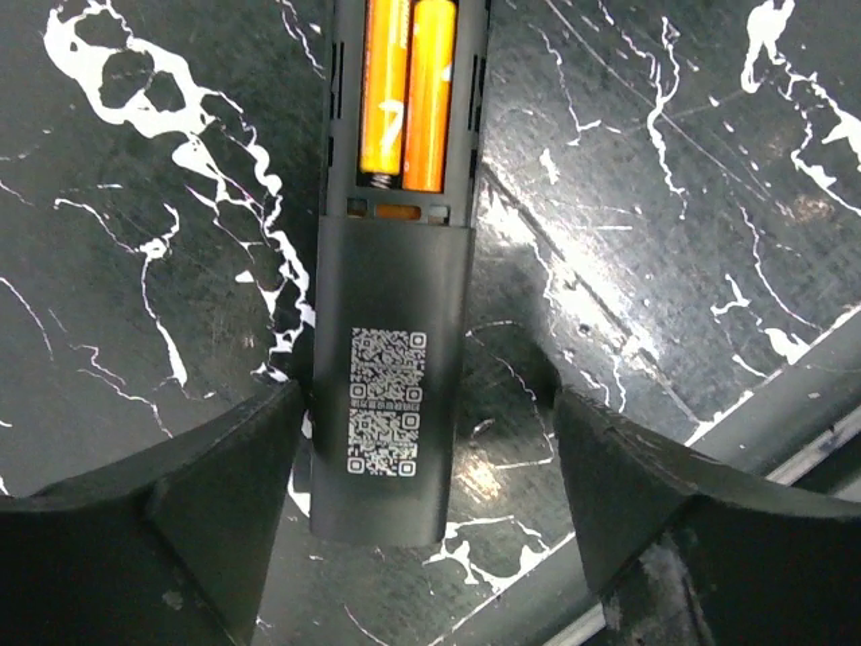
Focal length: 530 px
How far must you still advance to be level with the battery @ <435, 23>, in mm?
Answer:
Approximately 47 millimeters
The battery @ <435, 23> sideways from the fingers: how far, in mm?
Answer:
Right: 2 millimeters
